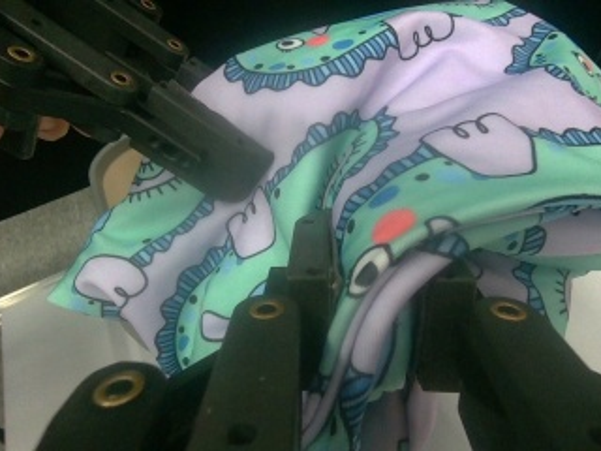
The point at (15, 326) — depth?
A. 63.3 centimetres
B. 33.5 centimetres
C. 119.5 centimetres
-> B
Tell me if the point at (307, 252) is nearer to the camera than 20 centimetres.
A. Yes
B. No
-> A
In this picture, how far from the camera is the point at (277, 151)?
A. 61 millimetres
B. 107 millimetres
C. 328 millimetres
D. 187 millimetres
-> B
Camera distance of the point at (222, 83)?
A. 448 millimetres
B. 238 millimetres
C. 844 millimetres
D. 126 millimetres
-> D
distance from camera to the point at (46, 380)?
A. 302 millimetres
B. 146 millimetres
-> A
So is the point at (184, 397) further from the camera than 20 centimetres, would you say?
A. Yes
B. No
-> B
